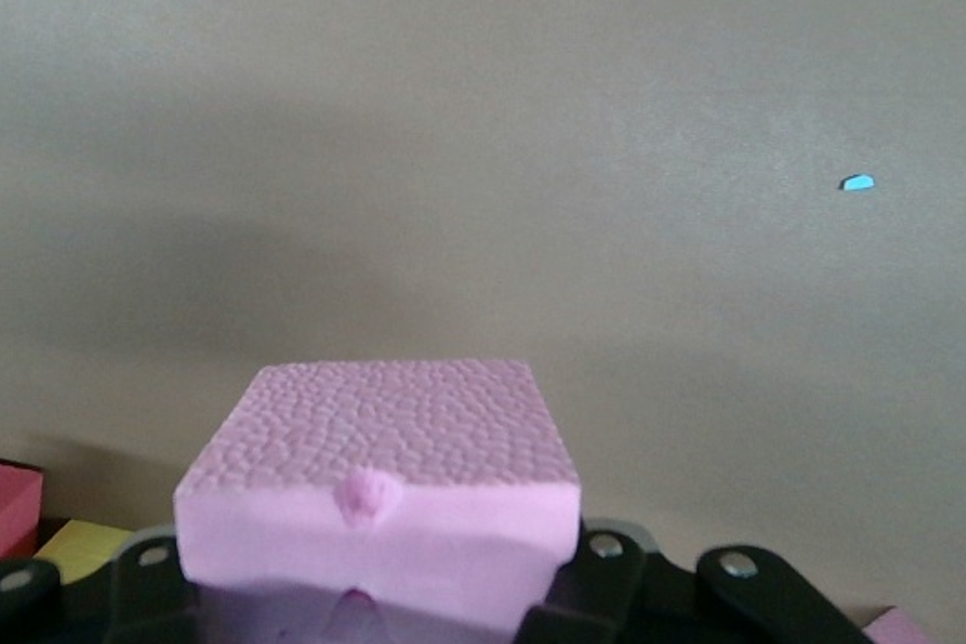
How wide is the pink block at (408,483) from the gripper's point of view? 6.0 cm
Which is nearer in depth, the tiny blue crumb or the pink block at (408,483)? the pink block
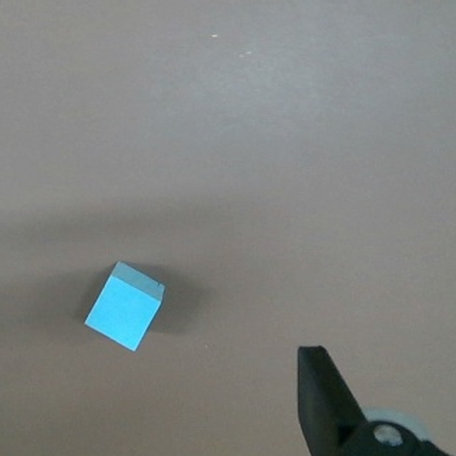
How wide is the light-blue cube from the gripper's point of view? 5.8 cm
